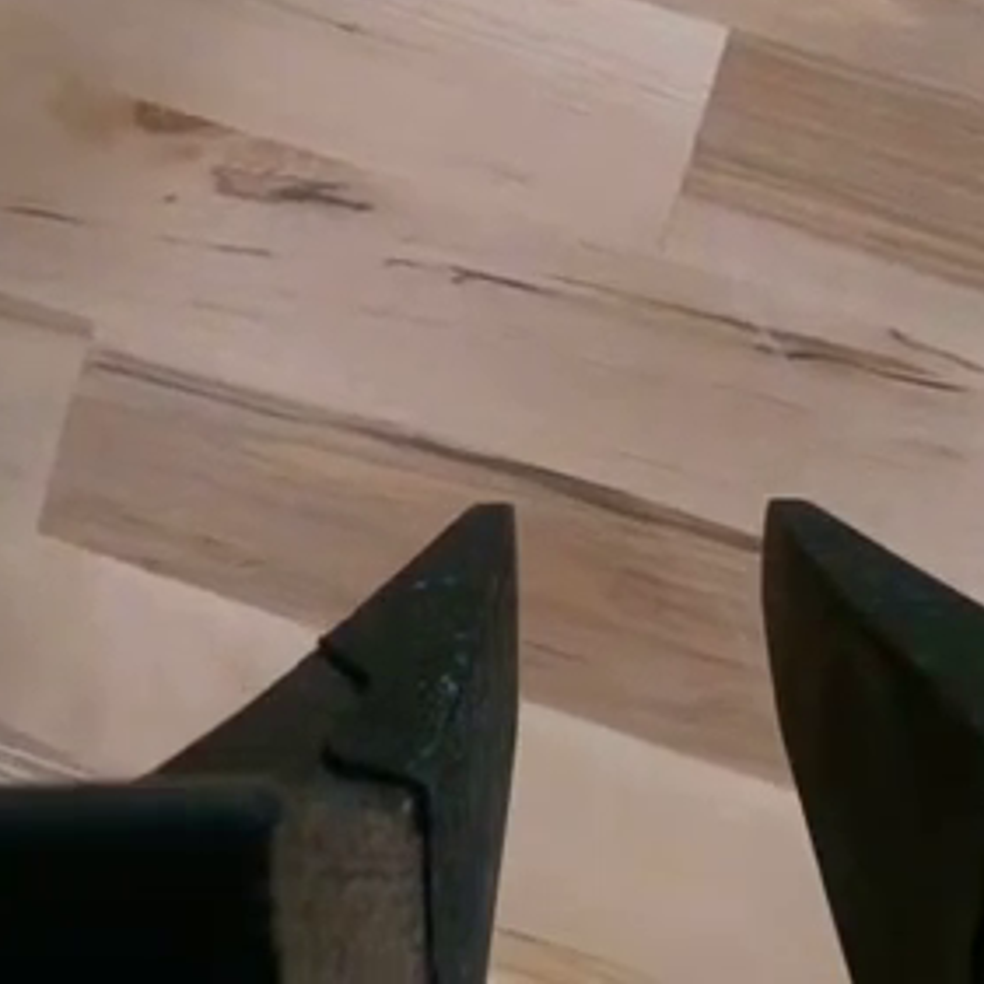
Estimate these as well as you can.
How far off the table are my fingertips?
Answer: I'd estimate 4.2 inches.
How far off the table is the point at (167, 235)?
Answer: It's 0.0 inches up.
